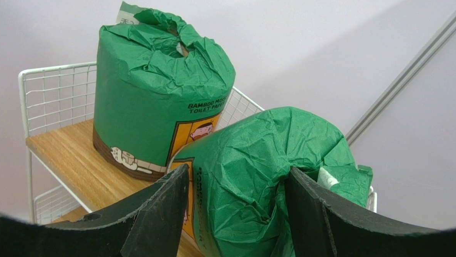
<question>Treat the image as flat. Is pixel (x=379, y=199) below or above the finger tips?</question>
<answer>Below.</answer>
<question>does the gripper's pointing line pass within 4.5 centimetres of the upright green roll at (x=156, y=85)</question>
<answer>Nope.</answer>
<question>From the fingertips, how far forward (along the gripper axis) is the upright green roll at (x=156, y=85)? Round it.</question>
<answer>Roughly 0.06 metres.</answer>
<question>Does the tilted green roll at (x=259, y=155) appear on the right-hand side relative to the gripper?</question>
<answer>Yep.</answer>
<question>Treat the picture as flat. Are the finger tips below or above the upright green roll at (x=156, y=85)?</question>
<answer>Below.</answer>
